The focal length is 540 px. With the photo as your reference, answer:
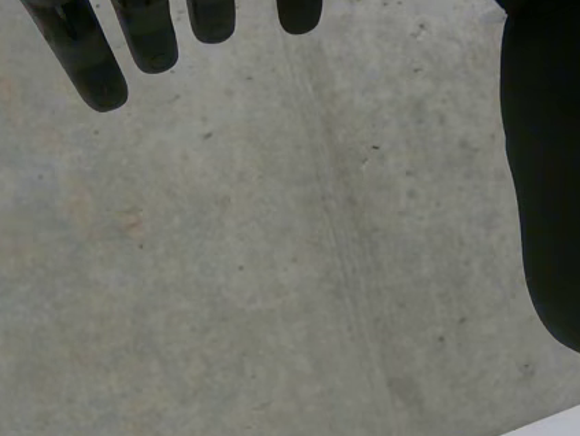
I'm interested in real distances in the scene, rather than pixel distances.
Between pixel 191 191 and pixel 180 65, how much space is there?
0.517ft

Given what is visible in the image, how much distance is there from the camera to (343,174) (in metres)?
0.706

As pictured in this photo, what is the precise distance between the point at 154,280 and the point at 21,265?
0.151 m

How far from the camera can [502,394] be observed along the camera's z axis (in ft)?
2.360

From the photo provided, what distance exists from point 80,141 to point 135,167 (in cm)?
7.0

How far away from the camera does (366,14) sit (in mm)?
725

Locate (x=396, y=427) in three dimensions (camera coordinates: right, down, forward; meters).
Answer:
(0.141, 0.277, 0.694)

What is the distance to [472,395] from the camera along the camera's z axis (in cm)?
71.2

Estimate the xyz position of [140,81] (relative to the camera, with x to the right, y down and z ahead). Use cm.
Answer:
(-18.2, -16.6, 67.3)

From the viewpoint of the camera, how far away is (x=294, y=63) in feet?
2.314

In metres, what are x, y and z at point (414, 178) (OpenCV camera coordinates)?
(0.169, -0.053, 0.721)

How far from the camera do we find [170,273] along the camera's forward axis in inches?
26.15

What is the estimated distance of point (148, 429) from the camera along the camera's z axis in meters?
0.648

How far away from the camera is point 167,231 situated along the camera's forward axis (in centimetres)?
66.7

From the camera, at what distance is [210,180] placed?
26.74 inches

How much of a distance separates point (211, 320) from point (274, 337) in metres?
0.082

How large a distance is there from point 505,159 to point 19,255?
0.641m

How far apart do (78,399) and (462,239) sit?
1.731ft
